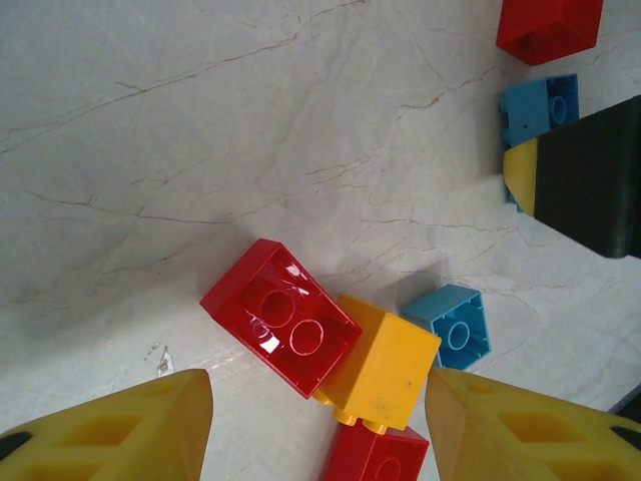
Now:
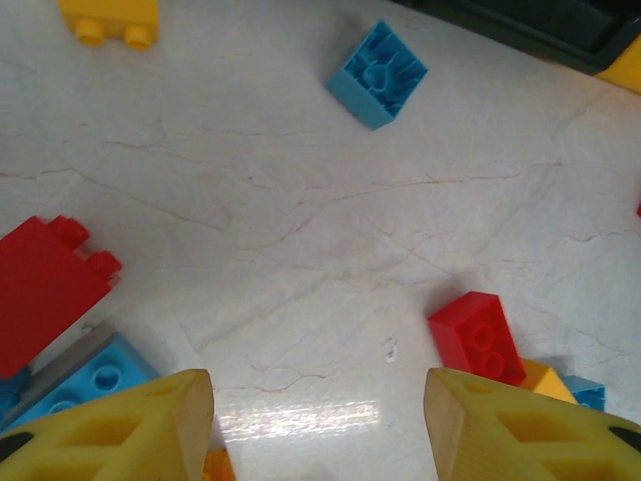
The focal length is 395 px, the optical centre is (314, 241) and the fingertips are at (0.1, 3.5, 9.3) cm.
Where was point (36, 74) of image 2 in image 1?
out of view
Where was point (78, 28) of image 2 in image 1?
out of view
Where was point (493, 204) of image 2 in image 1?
[265, 96]
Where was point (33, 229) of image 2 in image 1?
out of view
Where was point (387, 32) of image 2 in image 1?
out of view
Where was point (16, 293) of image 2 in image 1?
out of view
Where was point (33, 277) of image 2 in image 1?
out of view
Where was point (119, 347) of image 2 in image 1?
out of view
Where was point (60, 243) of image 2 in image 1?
out of view
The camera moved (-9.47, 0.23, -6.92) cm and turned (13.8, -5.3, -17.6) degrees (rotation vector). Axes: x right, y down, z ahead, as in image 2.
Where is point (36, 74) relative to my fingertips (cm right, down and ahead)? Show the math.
In image 1: out of view, so can't triangulate
Estimated depth ~ 14.3 cm
Right of the camera = (x - centre x) * depth / focal length = (36 - 314) * 14.3 / 395 = -10.1 cm
Down from the camera = (y - centre y) * depth / focal length = (74 - 241) * 14.3 / 395 = -6.0 cm
From the fingertips = (right, down, depth) - fingertips = (-10.1, -6.0, 14.3) - (0.1, 3.5, 9.3) = (-10.2, -9.5, 5.0) cm
Would closing now pinch that exact spot? no
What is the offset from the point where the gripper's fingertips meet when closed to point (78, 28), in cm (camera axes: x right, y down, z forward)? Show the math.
In image 1: out of view, so can't triangulate
Estimated depth ~ 13.9 cm
Right of the camera = (x - centre x) * depth / focal length = (78 - 314) * 13.9 / 395 = -8.3 cm
Down from the camera = (y - centre y) * depth / focal length = (28 - 241) * 13.9 / 395 = -7.5 cm
From the fingertips = (right, down, depth) - fingertips = (-8.3, -7.5, 13.9) - (0.1, 3.5, 9.3) = (-8.4, -11.0, 4.6) cm
Would closing now pinch that exact spot? no
